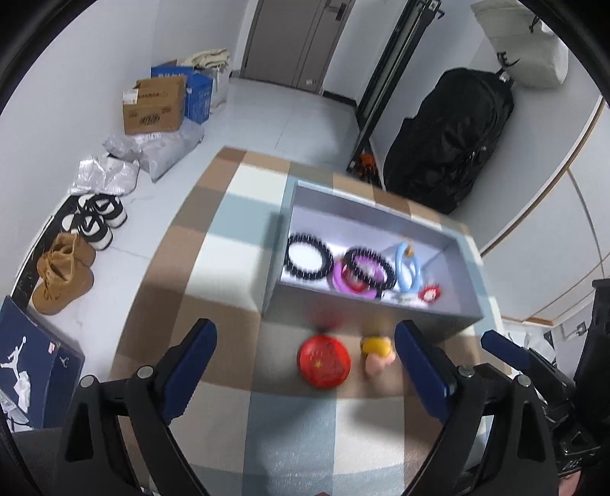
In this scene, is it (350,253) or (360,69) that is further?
(360,69)

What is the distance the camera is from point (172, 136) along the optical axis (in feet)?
2.525

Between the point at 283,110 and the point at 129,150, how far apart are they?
116.6 centimetres

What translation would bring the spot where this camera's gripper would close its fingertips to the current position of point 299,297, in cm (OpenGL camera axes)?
(-0.2, 1.3, -0.8)

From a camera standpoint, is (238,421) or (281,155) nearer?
(238,421)

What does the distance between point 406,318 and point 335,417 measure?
0.091 meters

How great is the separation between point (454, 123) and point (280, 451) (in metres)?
0.593

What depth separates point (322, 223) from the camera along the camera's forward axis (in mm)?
219

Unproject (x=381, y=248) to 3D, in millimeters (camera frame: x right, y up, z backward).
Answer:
(81, 13, -239)

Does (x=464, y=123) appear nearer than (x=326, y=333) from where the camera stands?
No

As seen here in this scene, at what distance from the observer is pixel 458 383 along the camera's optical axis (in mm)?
61

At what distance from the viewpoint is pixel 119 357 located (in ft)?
0.395

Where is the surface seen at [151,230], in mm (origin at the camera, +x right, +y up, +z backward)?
(-504, 98, -657)

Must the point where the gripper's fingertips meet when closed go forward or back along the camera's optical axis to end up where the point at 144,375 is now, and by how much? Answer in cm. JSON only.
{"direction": "back", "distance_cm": 7.0}

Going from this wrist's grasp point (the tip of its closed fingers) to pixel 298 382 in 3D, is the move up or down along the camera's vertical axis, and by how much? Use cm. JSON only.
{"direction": "down", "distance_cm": 5.4}

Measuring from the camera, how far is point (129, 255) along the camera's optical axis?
0.584 meters

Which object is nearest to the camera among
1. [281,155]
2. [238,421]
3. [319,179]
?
[238,421]

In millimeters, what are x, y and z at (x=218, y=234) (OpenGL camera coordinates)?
(-80, 24, -208)

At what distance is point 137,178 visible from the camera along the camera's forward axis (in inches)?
29.39

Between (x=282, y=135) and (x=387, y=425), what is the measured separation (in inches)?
54.54

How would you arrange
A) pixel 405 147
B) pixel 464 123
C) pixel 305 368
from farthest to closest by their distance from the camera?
pixel 405 147, pixel 464 123, pixel 305 368

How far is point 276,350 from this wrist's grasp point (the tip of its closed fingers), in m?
0.051

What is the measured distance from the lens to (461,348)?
0.690 ft

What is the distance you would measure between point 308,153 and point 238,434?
1.257m

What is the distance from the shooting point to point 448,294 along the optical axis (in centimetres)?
21.1

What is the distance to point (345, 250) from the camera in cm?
24.0

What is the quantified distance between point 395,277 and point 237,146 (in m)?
1.103
